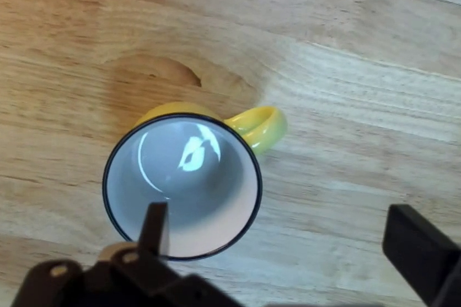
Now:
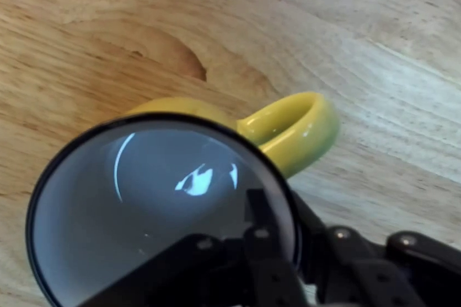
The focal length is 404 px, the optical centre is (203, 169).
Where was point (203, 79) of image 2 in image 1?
[199, 85]
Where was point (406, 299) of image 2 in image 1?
on the gripper
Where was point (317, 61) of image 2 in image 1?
[274, 61]
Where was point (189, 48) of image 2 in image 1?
[187, 66]
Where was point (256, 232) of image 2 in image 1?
on the gripper
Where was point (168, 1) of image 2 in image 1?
[168, 37]
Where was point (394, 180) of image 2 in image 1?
[339, 133]
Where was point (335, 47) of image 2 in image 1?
[285, 50]
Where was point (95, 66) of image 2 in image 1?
[125, 88]
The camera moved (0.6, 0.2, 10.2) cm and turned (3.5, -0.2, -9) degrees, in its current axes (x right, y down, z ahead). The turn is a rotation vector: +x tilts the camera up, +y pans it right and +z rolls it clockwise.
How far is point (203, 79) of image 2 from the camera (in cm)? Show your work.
Same point in image 1: (199, 85)
Lens distortion: small
Without the rotation = (199, 85) rotated by (-3.5, 0.2, 9) degrees = (212, 111)
Disparity in y = 111 - 79 = 32 px
Pixels from centre = 111 - 169 = -58 px
Depth = (focal length * move down - pixels from centre * move ahead) / disparity = (404 * 0.2 - (-58) * 10.2) / 32 = (80.8 - (-591.6)) / 32 = 672.4 / 32 = 21.0 cm
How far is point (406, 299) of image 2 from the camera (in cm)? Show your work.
Same point in image 1: it moves with the camera, so can't triangulate
Estimated depth ~ 9.0 cm
